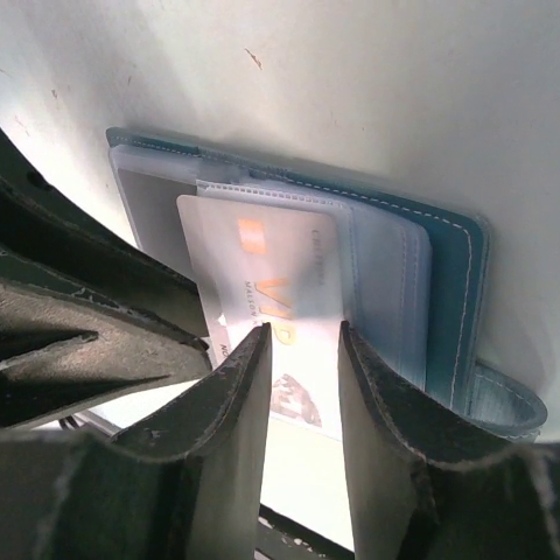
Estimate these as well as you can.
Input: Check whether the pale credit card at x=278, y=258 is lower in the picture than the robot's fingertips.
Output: no
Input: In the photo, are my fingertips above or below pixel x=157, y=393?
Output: above
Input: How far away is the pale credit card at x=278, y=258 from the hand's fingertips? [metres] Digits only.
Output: 0.025
